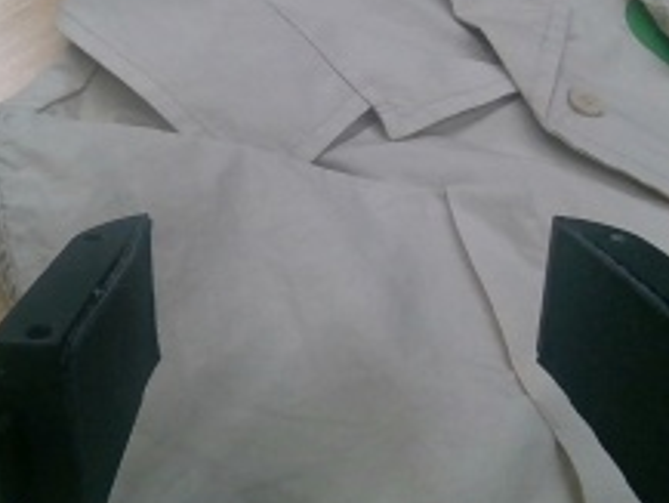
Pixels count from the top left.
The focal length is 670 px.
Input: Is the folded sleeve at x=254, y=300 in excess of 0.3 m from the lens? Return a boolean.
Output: false
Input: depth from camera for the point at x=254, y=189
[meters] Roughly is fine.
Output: ~0.15 m
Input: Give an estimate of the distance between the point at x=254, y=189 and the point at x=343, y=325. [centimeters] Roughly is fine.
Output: ~4 cm
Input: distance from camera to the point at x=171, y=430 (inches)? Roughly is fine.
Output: ~5 in
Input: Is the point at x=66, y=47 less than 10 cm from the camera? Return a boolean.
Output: false
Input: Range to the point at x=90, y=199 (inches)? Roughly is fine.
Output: ~5 in
